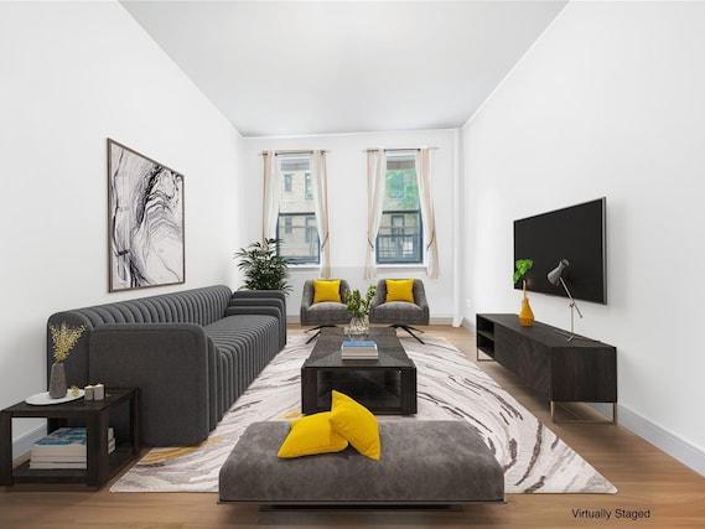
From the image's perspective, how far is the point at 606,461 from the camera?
2.31m

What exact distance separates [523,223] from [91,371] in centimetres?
400

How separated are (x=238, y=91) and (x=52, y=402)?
420 centimetres

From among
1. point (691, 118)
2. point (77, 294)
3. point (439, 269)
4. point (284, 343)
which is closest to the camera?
point (691, 118)

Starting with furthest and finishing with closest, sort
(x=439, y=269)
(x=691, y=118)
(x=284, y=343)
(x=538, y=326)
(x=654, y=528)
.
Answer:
(x=439, y=269), (x=284, y=343), (x=538, y=326), (x=691, y=118), (x=654, y=528)

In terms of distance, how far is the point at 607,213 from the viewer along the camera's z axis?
2953 millimetres

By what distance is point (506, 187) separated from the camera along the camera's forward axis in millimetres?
4881

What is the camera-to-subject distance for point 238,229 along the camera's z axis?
6618mm

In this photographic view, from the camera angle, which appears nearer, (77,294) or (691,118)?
(691,118)

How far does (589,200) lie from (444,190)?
3759 mm

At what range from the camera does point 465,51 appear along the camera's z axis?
4.22 meters

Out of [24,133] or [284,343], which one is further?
[284,343]

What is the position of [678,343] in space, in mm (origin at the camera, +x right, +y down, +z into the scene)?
(1881, 459, 2356)

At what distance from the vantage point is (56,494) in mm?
1918

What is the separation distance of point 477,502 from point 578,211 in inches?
94.1

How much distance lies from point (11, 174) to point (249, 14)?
7.74 feet

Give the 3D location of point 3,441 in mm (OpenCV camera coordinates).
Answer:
(-1767, 895, 1918)

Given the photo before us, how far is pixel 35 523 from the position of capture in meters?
1.69

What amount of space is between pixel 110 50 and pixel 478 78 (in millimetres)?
3961

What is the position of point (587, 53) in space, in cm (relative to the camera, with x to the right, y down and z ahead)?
(185, -166, 318)

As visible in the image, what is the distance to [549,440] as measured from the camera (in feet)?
8.36

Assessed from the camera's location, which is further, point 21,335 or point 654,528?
point 21,335

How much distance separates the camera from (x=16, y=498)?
187cm
